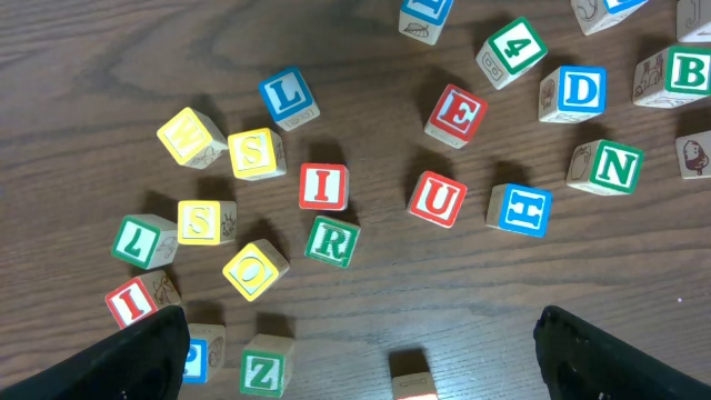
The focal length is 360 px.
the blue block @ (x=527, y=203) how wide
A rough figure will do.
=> Looks like 3 centimetres.
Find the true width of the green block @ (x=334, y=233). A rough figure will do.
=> Something like 3 centimetres.
